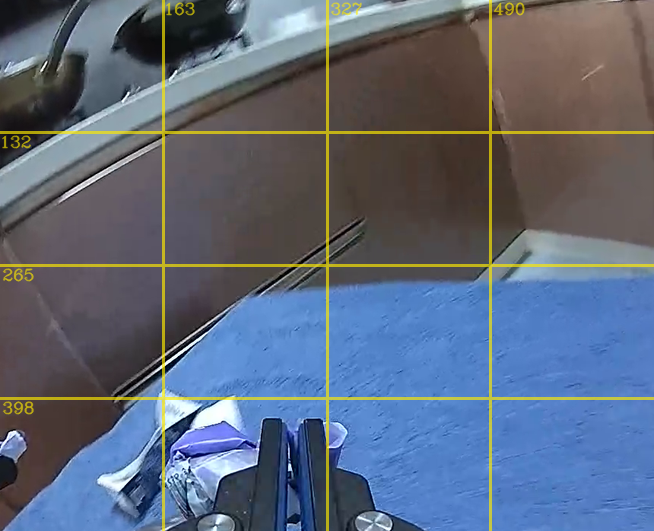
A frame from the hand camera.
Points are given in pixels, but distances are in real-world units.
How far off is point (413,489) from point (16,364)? 57.2 cm.
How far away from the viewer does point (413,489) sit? 30.9 cm.
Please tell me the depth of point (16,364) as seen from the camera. 55.8 cm.
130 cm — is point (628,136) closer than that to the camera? Yep.
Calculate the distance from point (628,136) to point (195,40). 103.2 cm.
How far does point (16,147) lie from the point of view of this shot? 75.9 cm.
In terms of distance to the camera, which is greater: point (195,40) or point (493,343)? Point (195,40).
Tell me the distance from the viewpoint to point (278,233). 81.6 cm.
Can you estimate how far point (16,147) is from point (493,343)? 89.7 cm.
